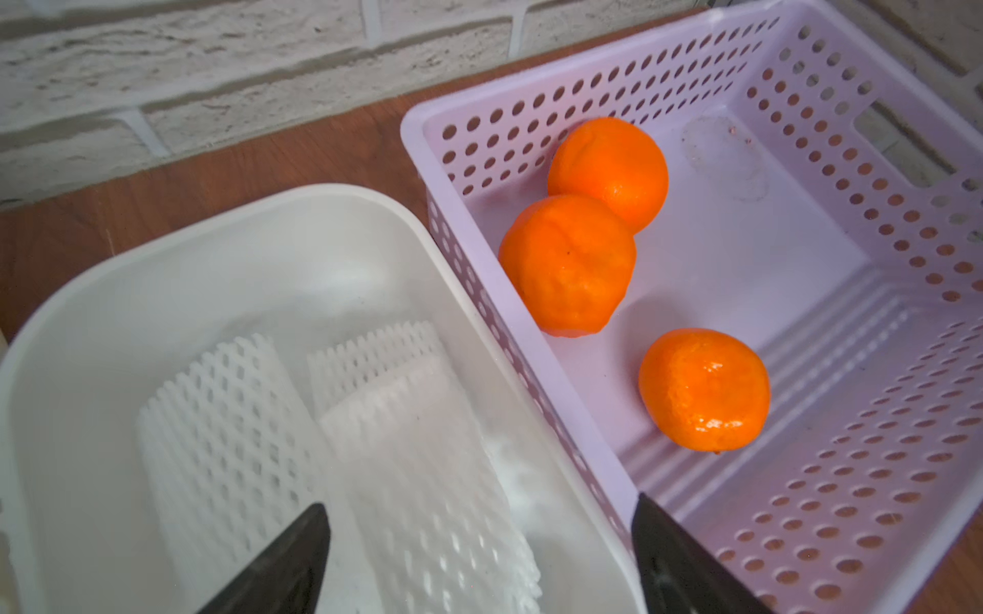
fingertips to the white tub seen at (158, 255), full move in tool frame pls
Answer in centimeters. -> left by 13.7 centimeters, up by 4.4 centimeters, forward by 7.8 centimeters
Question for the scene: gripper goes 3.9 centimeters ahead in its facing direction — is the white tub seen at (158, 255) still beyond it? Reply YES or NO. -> YES
